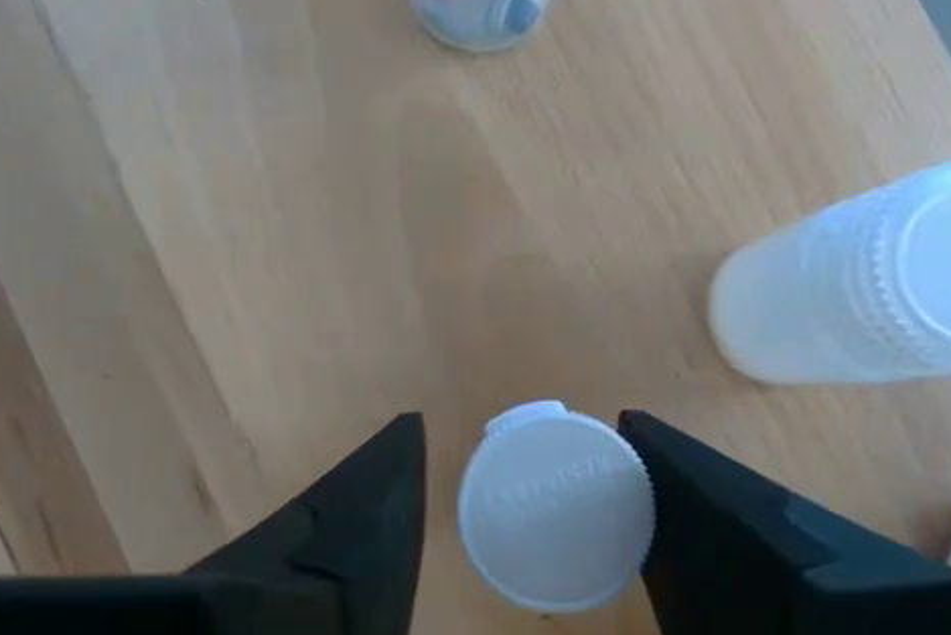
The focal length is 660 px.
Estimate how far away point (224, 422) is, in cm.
28.7
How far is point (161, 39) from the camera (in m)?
0.15
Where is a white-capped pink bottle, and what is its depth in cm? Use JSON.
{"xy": [556, 508], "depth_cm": 8.7}
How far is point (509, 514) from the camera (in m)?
0.09
